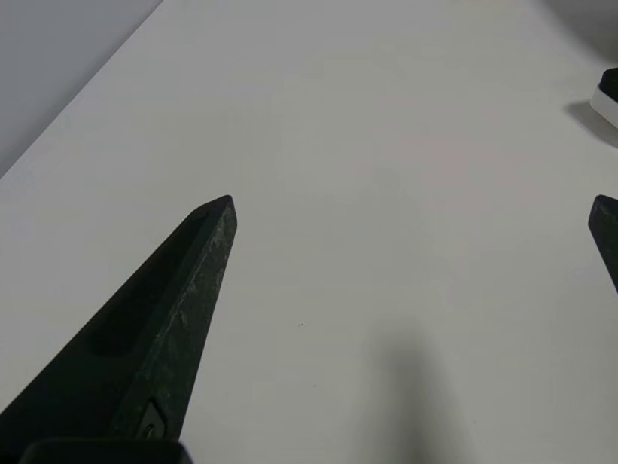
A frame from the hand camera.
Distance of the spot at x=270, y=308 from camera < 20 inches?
Yes
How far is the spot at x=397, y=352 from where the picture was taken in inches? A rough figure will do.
Roughly 9 inches from the viewpoint.
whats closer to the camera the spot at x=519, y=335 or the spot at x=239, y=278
I'd say the spot at x=519, y=335.
